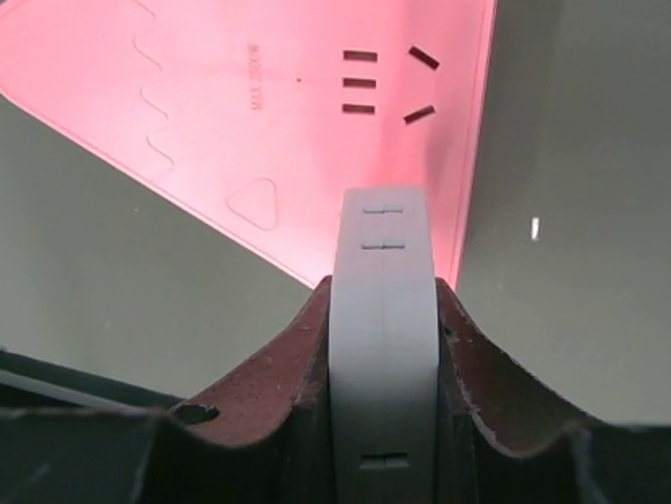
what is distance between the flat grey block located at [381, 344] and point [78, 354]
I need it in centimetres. 22.2 cm.
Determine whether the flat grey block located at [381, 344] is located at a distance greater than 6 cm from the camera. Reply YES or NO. YES.
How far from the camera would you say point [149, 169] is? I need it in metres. 0.160 m.
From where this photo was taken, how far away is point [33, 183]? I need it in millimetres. 238 mm.
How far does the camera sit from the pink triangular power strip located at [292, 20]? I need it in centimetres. 13.2 cm.
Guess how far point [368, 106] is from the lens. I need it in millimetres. 138 mm.
